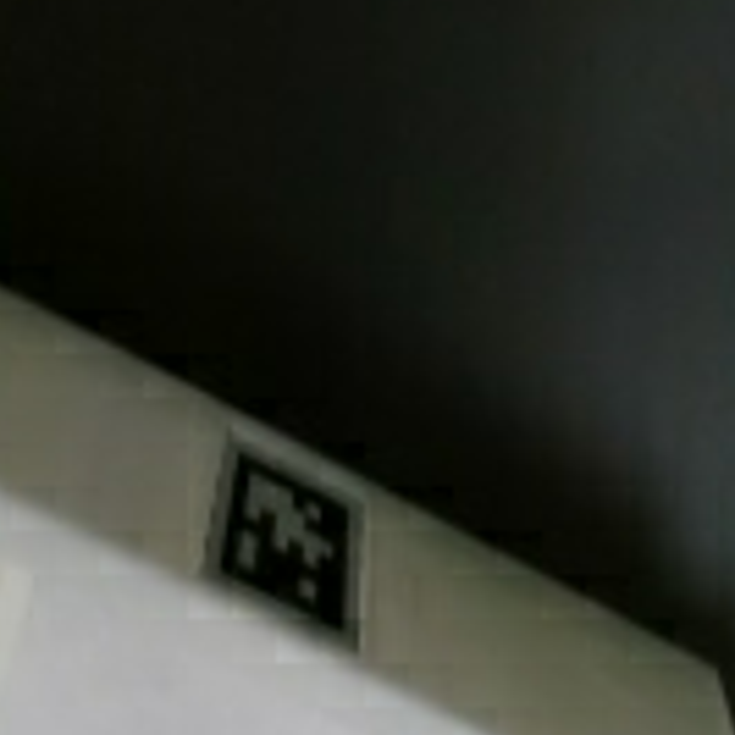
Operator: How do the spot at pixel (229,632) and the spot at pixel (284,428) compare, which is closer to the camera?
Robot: spot at pixel (229,632)
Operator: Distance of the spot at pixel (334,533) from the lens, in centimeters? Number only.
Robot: 14.2
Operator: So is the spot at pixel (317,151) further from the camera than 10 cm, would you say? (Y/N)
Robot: Y.
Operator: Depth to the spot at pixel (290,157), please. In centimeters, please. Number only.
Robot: 13.8
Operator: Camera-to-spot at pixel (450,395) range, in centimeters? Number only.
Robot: 14.8
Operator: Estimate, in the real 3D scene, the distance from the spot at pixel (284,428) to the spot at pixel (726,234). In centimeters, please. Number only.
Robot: 7.5
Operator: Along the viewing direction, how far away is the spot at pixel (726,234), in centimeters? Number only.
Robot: 14.1
